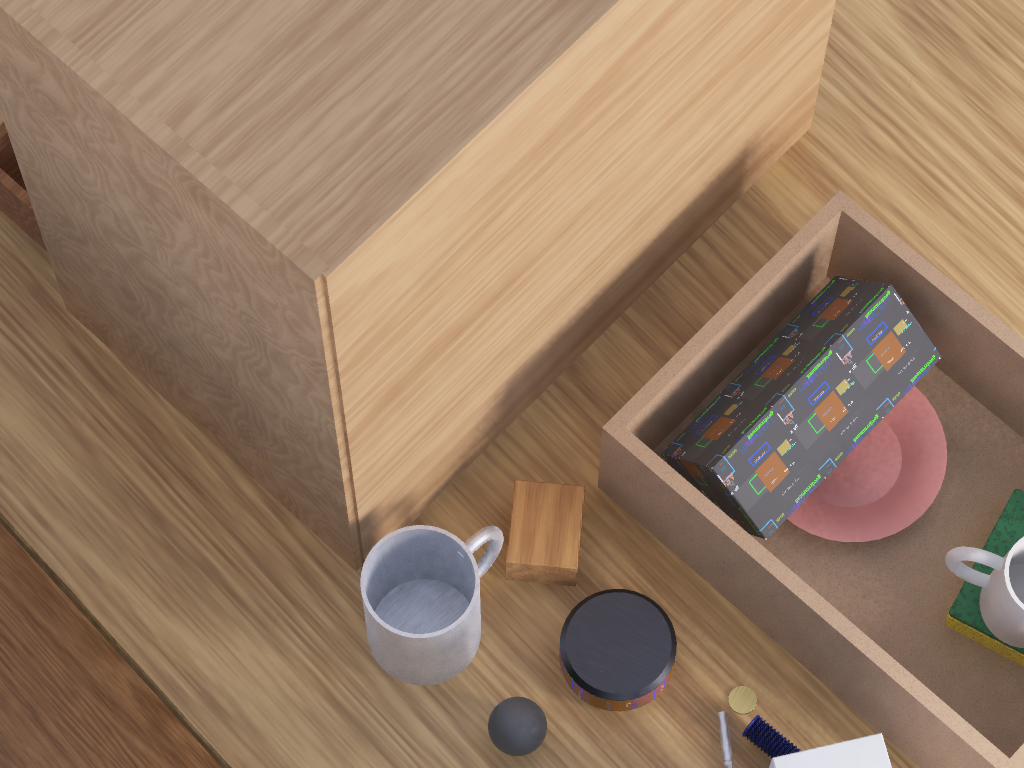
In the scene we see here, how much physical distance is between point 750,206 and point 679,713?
416mm

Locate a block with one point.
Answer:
(545,532)

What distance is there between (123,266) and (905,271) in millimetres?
575

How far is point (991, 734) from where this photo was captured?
2.200 meters

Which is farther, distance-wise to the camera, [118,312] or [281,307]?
[118,312]

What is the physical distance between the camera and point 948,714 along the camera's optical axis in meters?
2.085

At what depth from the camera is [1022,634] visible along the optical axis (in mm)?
2161

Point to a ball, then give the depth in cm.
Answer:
(517, 726), 216.2 cm

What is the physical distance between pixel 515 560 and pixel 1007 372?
1.270ft

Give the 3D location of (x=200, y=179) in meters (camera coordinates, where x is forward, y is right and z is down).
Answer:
(1.799, -0.185, -0.122)

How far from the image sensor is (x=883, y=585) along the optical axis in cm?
224.4

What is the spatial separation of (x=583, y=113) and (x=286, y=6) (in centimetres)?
21.3

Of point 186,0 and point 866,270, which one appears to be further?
point 866,270

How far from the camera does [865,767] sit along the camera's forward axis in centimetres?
199.1

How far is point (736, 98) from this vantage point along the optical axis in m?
2.181

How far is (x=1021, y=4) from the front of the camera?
7.997ft

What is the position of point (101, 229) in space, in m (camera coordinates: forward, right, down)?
(2.064, -0.280, -0.105)

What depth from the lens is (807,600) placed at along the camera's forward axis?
211.7 centimetres
